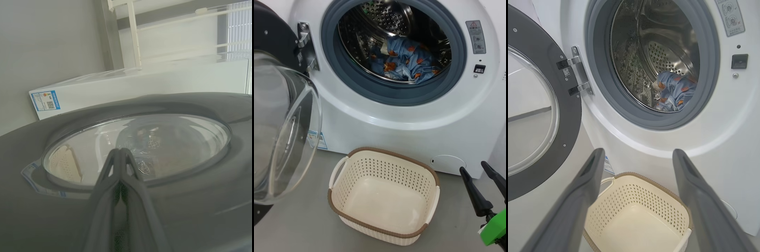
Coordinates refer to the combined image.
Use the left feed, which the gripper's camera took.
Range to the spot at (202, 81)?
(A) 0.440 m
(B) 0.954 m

(A) 0.440 m

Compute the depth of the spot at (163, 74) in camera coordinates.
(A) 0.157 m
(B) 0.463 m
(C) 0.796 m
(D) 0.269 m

(B) 0.463 m

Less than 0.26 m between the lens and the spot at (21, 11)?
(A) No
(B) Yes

(A) No

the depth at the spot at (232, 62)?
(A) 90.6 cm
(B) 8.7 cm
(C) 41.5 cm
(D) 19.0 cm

(C) 41.5 cm

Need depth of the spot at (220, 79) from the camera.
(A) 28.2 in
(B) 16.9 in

(B) 16.9 in

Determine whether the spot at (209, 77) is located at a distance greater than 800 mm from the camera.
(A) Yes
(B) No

(B) No

